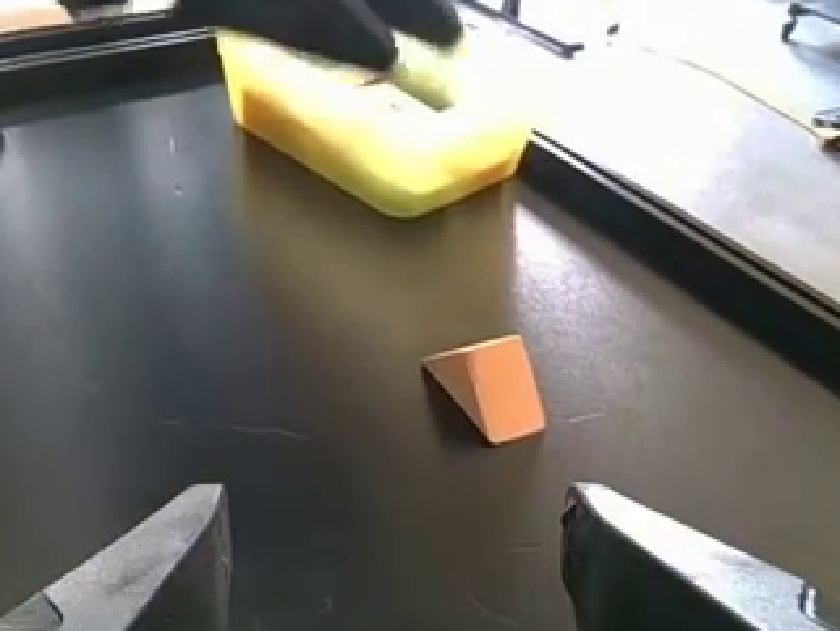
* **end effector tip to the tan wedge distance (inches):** 9.9
